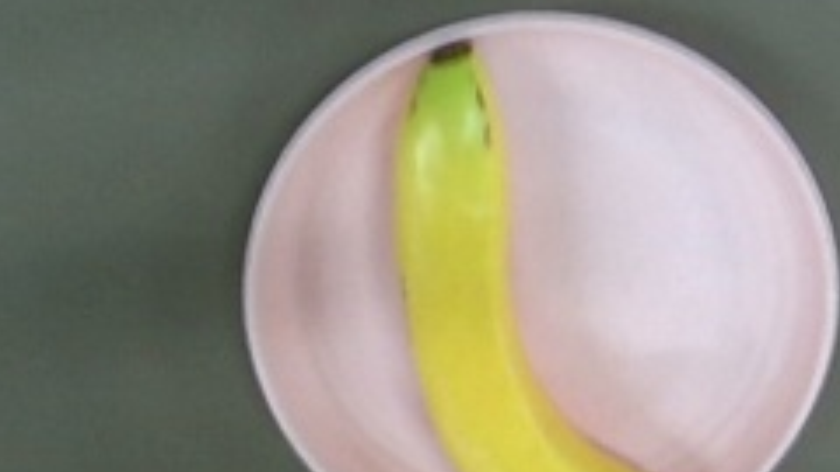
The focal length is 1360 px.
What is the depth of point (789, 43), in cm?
45.1
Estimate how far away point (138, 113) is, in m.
0.47
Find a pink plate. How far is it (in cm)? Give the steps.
Location: (673, 236)
Endpoints: (273, 411), (800, 159)
Size in pixels = sqrt((800 - 273)^2 + (411 - 159)^2) = 584 px
Physical size ≈ 19.6 cm
Distance = focal length * physical size / size in pixels = 1360 * 19.6 / 584 = 45.6 cm
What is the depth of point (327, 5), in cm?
45.4
